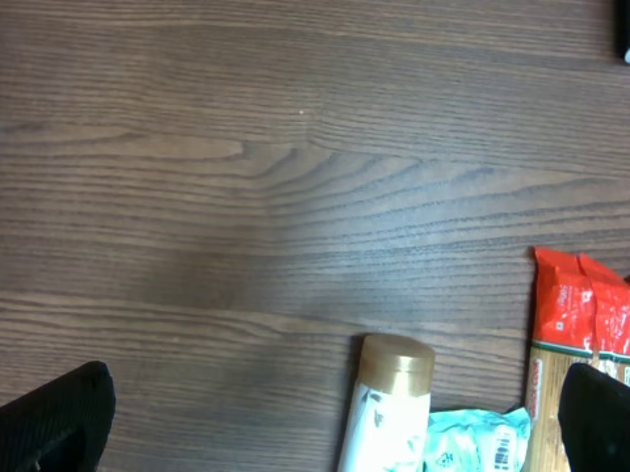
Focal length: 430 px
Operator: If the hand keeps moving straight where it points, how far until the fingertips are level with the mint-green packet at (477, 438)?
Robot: Approx. 12.3 cm
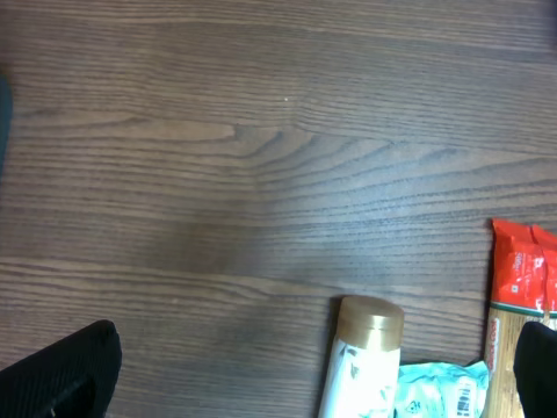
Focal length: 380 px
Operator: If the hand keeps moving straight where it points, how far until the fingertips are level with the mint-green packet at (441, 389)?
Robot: Approx. 12.3 cm
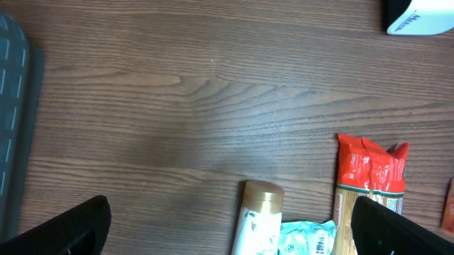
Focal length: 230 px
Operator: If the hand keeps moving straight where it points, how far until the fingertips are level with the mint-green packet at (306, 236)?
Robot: Approx. 12.3 cm
